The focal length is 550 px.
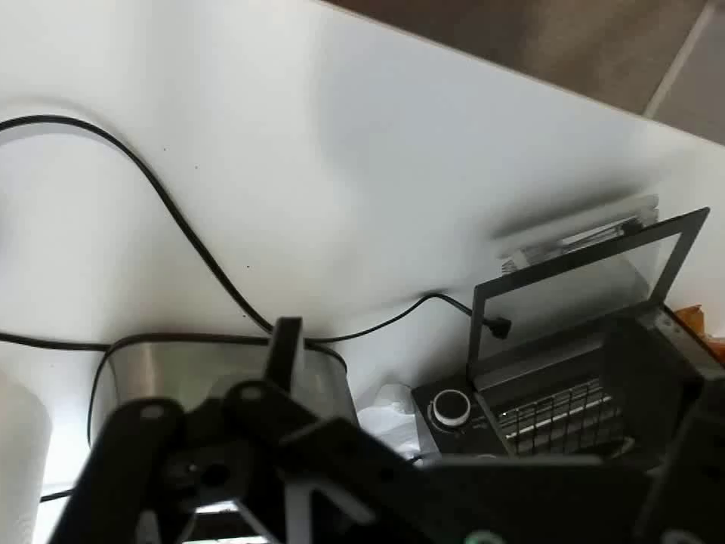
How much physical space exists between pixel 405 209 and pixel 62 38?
0.317m

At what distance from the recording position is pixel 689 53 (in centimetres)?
147.6

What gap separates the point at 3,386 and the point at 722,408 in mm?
588

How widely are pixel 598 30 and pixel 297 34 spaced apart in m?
1.284

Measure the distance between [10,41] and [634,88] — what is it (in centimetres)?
158.2

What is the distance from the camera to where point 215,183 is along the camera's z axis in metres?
0.473

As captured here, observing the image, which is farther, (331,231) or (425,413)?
(425,413)

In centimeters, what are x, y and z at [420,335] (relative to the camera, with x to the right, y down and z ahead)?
(6.8, 7.5, 65.6)

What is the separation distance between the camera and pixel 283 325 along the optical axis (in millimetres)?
148

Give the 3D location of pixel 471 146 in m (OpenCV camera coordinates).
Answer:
(0.103, -0.119, 0.530)

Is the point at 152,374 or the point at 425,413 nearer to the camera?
the point at 152,374

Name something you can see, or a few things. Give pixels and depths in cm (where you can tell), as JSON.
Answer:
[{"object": "slot toaster", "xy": [164, 371], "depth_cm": 51.1}, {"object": "black cord", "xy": [186, 227]}, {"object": "black plug", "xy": [498, 326], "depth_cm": 64.4}, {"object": "toaster oven", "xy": [541, 371], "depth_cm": 68.1}]

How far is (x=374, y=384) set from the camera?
680mm

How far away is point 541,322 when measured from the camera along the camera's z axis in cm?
70.7

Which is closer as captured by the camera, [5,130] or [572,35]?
[5,130]

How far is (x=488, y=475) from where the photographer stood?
94 millimetres

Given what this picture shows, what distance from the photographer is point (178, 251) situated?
19.61 inches

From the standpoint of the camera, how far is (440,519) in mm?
73
